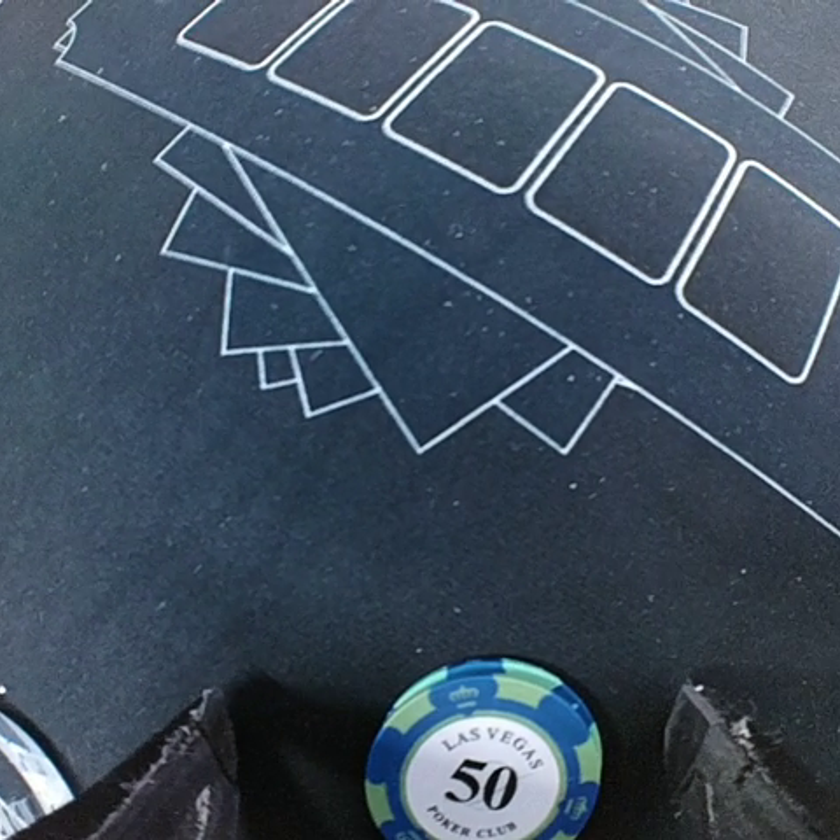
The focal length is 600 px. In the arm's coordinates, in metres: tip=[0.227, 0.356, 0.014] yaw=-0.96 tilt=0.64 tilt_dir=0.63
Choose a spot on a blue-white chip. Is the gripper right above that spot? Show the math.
Blue-white chip: at (485, 751)
Spot straight below the gripper: (455, 733)
Offset right in the image ≈ 0.005 m
Offset up in the image ≈ -0.003 m
Image right, in the arm's axes = (cos(yaw), sin(yaw)) = (cos(-0.96), sin(-0.96)) = (0.574, -0.819)
Image up, in the arm's axes = (-sin(yaw), cos(yaw)) = (0.819, 0.574)
Move = offset right × image right + offset up × image up = 0.005 × (0.574, -0.819) + (-0.003) × (0.819, 0.574) = (0.000, -0.006) m
New position = tip + move = (0.227, 0.356) + (0.000, -0.006) = (0.227, 0.350) m
Length of the move = √(0.000² + (-0.006)²) = 0.006 m
Lined up (within 0.02 m)? 0.006 < 0.02, so yes
